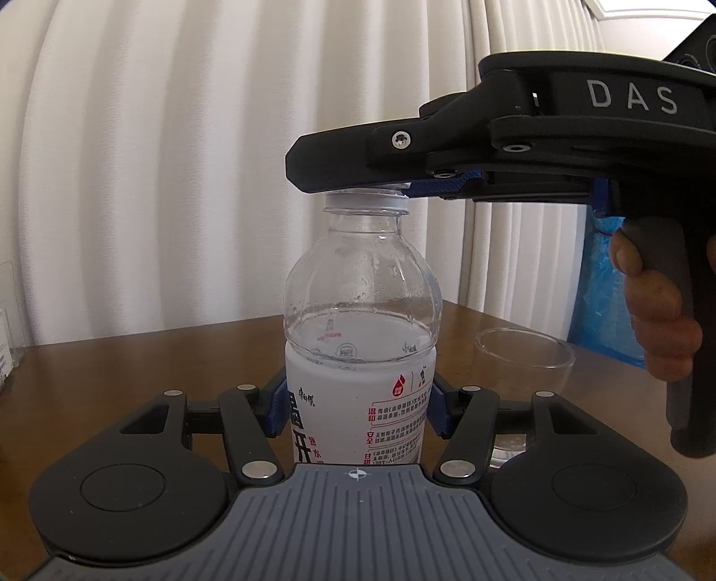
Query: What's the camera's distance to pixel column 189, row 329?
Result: 465mm, roughly.
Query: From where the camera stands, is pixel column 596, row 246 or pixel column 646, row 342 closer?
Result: The nearer one is pixel column 646, row 342.
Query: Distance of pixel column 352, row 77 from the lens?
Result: I'd estimate 518mm.
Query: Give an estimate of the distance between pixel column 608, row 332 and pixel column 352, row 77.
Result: About 1289mm.
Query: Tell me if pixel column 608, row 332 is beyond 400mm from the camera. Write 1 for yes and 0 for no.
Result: 1
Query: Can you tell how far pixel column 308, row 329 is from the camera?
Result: Somewhere near 118mm.
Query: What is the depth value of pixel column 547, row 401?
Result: I'd say 87mm.
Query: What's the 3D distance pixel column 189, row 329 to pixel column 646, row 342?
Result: 522mm or so.
